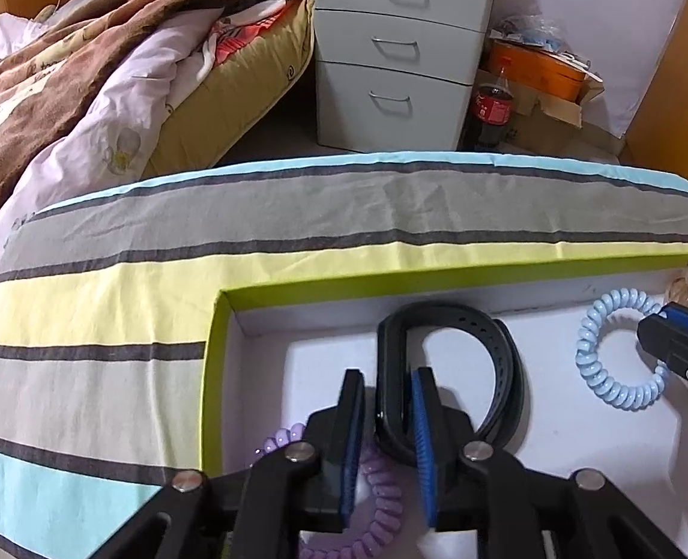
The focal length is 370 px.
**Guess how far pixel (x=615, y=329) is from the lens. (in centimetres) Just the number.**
14.2

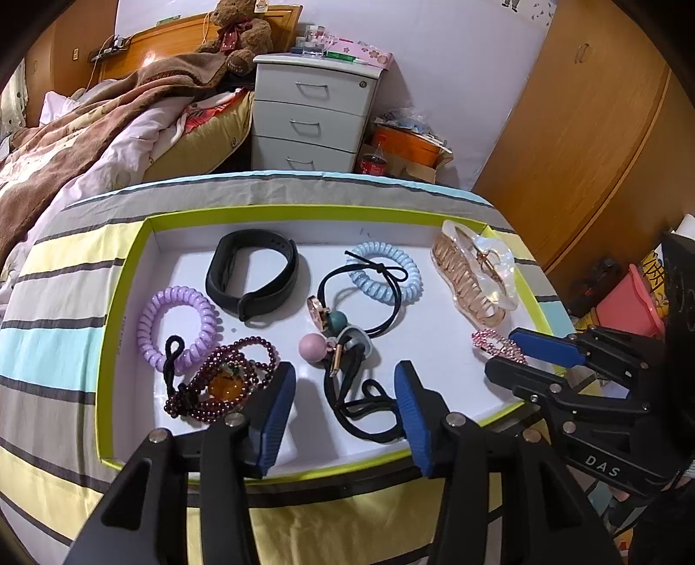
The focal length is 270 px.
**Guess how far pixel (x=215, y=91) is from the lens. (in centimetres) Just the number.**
63.3

